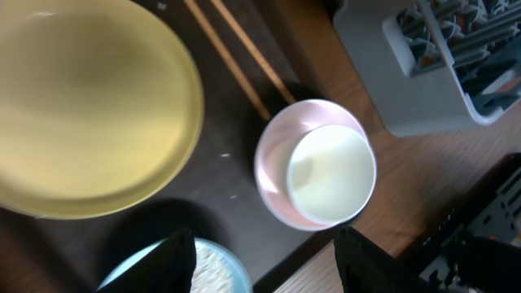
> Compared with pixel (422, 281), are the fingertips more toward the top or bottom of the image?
Top
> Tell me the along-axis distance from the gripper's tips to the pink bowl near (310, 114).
Approximately 16.7 cm
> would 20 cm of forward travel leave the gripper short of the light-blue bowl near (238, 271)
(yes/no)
No
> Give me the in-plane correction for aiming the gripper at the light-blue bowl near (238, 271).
Left by 2.1 cm, down by 12.8 cm
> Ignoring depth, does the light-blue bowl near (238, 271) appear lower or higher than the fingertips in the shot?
Lower
